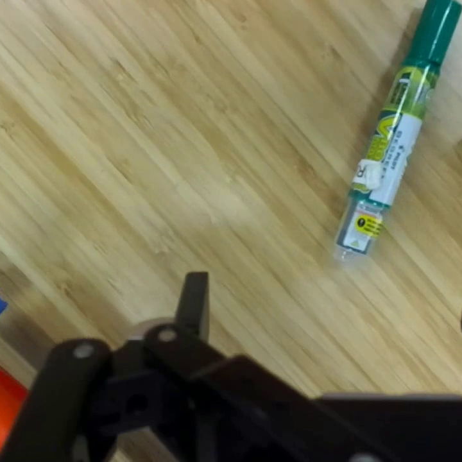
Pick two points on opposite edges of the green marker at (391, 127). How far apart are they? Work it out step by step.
True size: about 2.0 cm
Edges: (377, 122), (416, 137)
Size in pixels = sqrt((416 - 377)^2 + (137 - 122)^2) = 42 px
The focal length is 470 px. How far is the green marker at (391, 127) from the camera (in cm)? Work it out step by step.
Depth = focal length * true size / size in pixels = 470 * 2.0 / 42 = 22.4 cm
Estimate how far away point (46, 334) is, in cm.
26.7
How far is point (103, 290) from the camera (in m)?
0.26
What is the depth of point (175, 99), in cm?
24.4
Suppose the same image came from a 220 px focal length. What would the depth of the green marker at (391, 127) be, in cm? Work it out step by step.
Depth = focal length * true size / size in pixels = 220 * 2.0 / 42 = 10.5 cm
